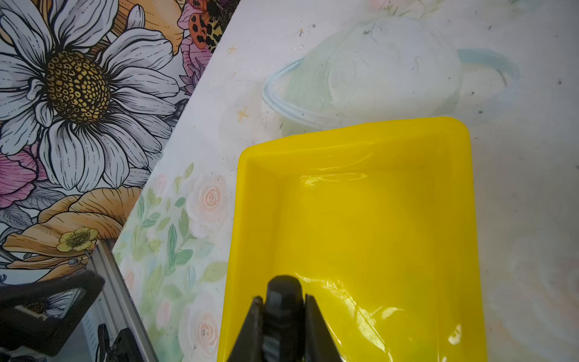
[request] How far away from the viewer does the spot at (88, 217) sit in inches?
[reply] It's roughly 17.1 in from the lens.
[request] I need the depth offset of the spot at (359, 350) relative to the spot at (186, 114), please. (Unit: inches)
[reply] I'd say -8.4 in.
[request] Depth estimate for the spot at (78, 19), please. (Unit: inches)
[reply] Estimated at 11.9 in.
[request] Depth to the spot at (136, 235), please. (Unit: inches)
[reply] Estimated at 16.1 in.
